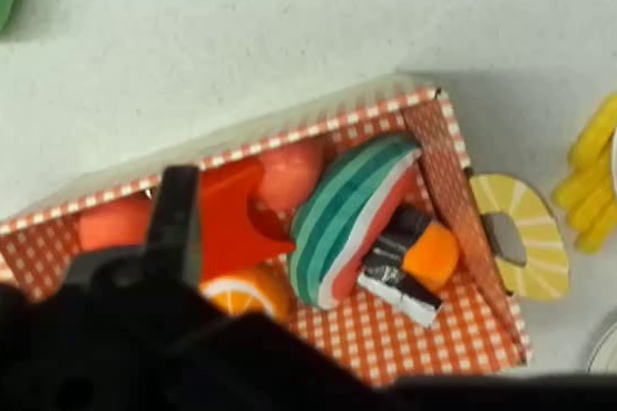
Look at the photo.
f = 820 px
the box at (x=482, y=225) camera distance ... 0.44 m
the watermelon plushie at (x=346, y=224) depth estimate ... 0.48 m
the watermelon plushie at (x=346, y=224) physical width ... 0.05 m
true length of the watermelon plushie at (x=346, y=224) ... 0.12 m
